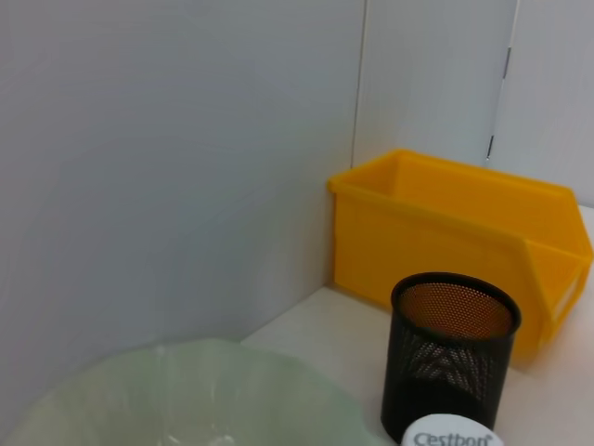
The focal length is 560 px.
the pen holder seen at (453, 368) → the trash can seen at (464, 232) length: 145 millimeters
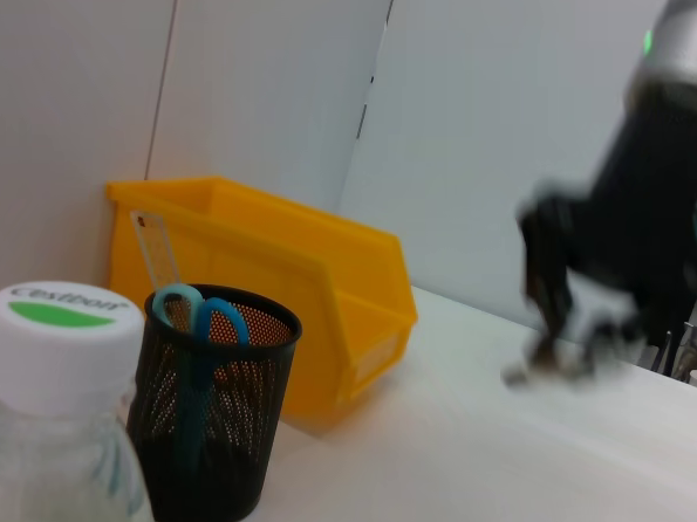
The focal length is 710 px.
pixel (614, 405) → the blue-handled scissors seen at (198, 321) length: 475 millimeters
